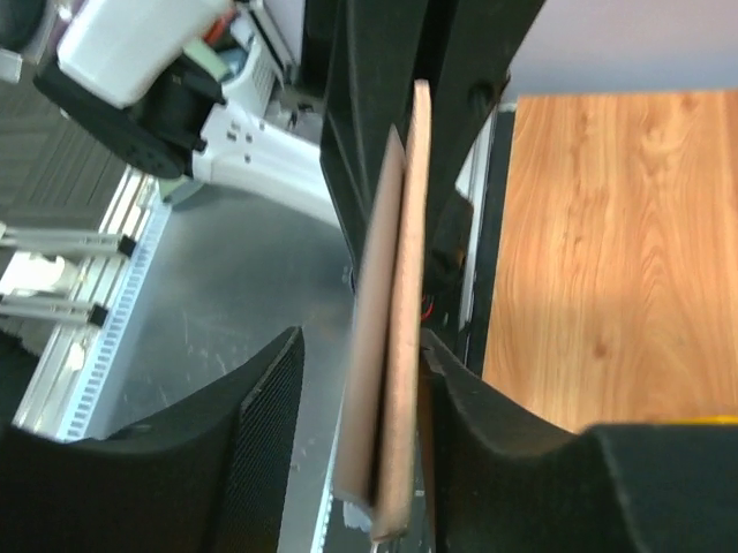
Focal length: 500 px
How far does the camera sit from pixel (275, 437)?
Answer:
4.1 inches
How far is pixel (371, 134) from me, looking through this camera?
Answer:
5.4 inches
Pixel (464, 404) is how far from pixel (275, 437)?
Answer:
1.7 inches
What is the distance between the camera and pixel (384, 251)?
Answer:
4.9 inches
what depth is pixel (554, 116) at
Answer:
25.0 inches
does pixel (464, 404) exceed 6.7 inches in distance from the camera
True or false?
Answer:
false
